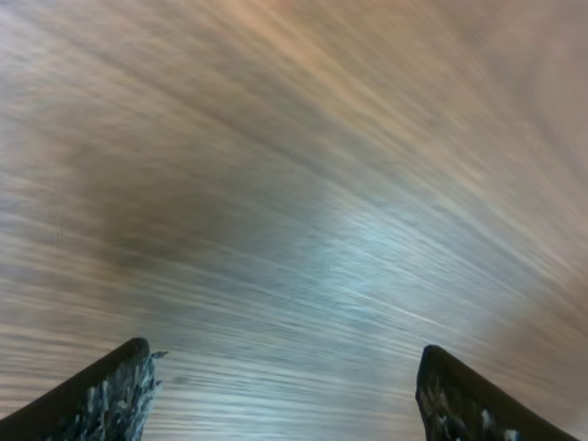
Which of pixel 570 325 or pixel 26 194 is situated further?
pixel 570 325

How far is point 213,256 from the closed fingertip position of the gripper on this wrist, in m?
0.039

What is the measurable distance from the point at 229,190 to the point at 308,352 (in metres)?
0.069

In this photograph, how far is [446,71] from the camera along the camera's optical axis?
5.67 inches

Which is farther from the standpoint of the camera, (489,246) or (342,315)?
(489,246)

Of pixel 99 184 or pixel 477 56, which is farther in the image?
pixel 477 56

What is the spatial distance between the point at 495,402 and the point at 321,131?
0.086 meters

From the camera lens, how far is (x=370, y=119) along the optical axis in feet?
0.435

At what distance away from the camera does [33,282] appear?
0.095m

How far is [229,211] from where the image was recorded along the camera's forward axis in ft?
0.380

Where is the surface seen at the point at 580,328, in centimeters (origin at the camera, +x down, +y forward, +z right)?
(7.1, 26.0, 18.8)

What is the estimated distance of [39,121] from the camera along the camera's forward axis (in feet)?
0.289

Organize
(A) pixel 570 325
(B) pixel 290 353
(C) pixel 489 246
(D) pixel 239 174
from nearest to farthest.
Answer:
(D) pixel 239 174 < (B) pixel 290 353 < (C) pixel 489 246 < (A) pixel 570 325

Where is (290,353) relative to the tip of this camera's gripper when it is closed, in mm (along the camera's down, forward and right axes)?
(13, 46, 0)

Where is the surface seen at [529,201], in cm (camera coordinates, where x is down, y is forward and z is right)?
(-0.9, 19.2, 11.4)

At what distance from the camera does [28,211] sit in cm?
9.1

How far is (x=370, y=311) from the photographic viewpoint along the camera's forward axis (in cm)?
15.6

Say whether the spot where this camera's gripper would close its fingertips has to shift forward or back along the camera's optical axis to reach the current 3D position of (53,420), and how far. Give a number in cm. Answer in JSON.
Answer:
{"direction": "back", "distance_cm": 3.8}

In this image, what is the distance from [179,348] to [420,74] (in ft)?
0.396

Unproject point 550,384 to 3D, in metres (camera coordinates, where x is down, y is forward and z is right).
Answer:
(0.107, 0.259, 0.169)

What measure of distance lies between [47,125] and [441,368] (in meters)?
0.101

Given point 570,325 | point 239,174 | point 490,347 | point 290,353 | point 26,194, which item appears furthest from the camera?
point 570,325

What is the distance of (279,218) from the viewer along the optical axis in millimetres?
125

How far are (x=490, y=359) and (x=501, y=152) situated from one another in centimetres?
11.3

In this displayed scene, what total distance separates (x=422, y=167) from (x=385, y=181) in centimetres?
1.8

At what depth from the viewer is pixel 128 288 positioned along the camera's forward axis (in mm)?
107

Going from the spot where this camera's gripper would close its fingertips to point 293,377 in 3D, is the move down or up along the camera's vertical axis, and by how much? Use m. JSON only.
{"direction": "down", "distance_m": 0.024}
